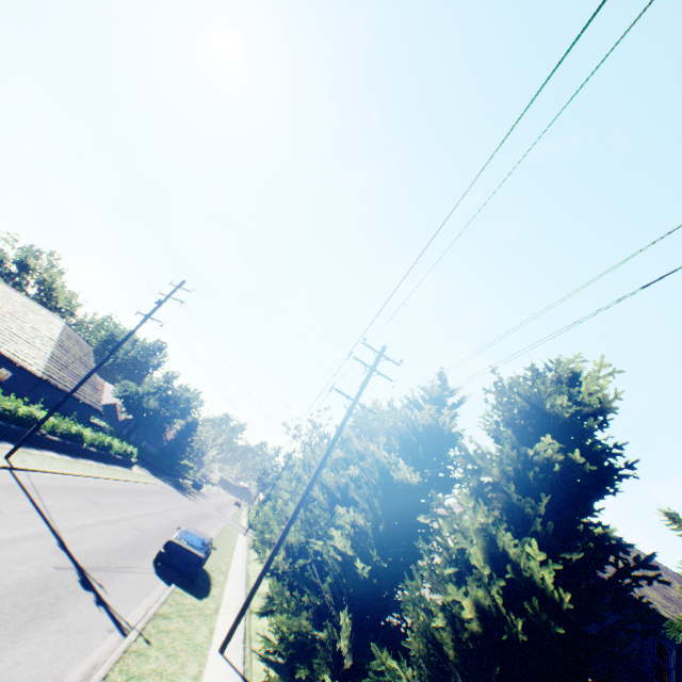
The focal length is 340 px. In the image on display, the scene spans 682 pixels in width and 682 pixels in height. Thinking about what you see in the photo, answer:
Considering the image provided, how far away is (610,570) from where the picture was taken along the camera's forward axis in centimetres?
1594

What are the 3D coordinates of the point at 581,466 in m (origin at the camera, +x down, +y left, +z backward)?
(1.88, -3.61, -5.12)

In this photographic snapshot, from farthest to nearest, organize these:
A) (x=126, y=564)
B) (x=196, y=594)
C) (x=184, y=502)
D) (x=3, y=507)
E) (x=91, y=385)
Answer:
(x=184, y=502) → (x=91, y=385) → (x=196, y=594) → (x=126, y=564) → (x=3, y=507)

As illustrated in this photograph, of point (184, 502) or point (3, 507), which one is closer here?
point (3, 507)

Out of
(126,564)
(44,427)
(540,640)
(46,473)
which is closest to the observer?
(540,640)

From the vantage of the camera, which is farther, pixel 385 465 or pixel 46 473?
pixel 46 473

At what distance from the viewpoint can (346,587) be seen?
923 cm

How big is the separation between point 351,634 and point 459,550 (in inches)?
189

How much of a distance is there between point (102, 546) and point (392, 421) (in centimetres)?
1183

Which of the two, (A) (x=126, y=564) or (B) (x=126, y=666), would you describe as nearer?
(B) (x=126, y=666)

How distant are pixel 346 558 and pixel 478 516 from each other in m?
5.41

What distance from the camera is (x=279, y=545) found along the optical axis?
1152cm

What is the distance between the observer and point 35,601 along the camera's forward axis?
762cm

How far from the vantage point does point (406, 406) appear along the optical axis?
11914 mm

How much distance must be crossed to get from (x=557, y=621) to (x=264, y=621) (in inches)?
595

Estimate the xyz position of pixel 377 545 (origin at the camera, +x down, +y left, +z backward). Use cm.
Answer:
(595, -107, -995)

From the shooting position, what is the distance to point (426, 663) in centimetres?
458

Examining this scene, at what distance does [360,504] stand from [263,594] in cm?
625

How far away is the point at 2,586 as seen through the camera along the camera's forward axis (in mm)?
7441

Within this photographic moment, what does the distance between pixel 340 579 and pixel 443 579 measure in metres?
5.54

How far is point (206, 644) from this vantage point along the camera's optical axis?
1008 cm

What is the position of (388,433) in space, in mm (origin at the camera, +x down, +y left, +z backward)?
(4600, -2366, -17016)

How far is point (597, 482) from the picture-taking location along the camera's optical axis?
5.37 meters
